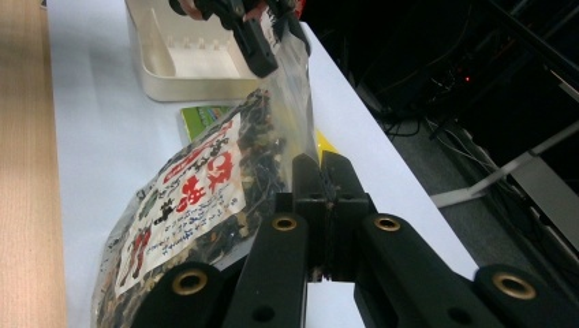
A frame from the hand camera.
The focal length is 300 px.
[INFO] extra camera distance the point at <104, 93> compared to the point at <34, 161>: 0.06 metres.
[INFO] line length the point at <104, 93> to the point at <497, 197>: 2.06 metres.
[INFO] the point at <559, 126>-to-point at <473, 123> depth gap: 0.43 metres.
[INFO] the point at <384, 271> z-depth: 0.06 metres.
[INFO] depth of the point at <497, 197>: 1.77 metres.
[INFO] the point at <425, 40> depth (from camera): 1.40 metres.
